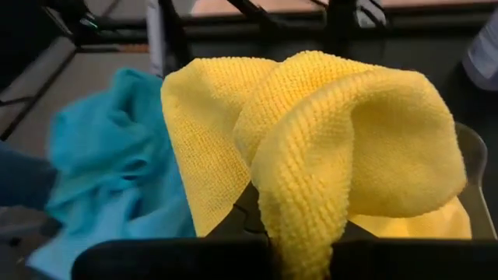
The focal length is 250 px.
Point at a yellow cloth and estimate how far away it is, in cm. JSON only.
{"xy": [322, 125], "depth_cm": 7.1}
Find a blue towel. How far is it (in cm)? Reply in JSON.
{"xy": [118, 201], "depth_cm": 22.8}
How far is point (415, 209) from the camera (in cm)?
10.6
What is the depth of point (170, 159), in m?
0.250
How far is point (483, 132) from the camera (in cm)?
36.1
